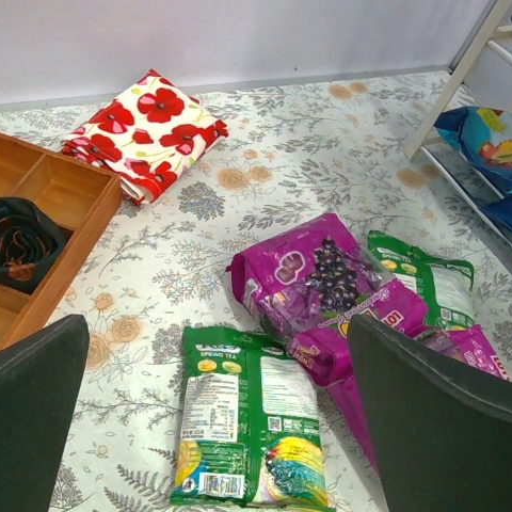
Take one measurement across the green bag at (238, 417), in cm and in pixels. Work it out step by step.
True size ≈ 12.1 cm
Edge pixels: (183, 415), (318, 421)
Size in the image = √((318 - 183)² + (421 - 415)²) = 135 px
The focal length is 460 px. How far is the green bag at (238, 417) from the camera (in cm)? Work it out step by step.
Distance from the camera = focal length × true size / size in the image = 460 × 12.1 / 135 = 41.2 cm
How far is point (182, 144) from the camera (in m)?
0.562
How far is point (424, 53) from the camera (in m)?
0.840
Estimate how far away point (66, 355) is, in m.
0.127
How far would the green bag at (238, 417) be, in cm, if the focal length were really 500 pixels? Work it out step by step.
Distance from the camera = focal length × true size / size in the image = 500 × 12.1 / 135 = 44.8 cm
